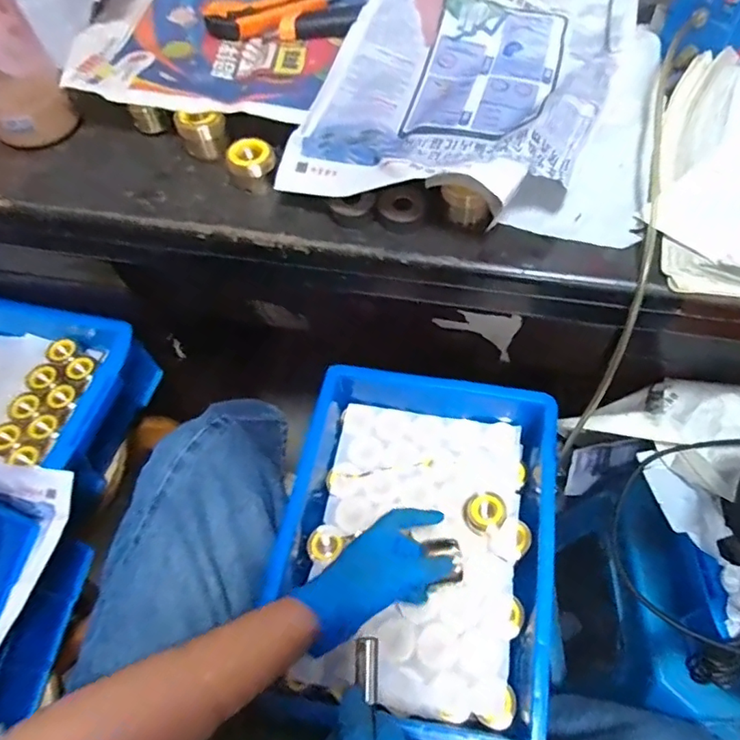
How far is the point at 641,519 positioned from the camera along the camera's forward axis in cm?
61.4

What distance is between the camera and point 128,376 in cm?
70.3

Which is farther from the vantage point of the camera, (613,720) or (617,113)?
(613,720)

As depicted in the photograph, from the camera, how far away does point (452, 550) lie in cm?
45.7

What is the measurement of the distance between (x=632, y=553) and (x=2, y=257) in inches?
32.48

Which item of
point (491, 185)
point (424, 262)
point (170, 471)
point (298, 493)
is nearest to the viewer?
point (491, 185)

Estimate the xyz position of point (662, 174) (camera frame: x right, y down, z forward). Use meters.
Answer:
(0.259, -0.171, 0.450)

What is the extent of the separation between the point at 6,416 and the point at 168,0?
20.07 inches

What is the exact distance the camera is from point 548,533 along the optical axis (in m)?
0.50

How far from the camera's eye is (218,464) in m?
0.49

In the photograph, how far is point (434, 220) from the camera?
17.53 inches

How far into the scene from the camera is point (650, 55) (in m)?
0.48

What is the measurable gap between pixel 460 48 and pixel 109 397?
535 millimetres

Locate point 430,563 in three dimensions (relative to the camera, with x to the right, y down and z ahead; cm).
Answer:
(5.4, 16.5, 44.5)

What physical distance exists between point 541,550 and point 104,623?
37.7cm

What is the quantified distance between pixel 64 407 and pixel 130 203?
1.087 ft

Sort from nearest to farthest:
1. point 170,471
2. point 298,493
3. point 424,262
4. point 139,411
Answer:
point 424,262 → point 170,471 → point 298,493 → point 139,411

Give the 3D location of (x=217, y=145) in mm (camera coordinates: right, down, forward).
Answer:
(-132, -199, 503)

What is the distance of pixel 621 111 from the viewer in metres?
0.46

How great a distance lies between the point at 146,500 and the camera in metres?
0.47

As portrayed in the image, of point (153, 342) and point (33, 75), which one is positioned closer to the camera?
point (33, 75)

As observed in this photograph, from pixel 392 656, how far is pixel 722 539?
34.6 centimetres

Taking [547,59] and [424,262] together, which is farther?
[547,59]
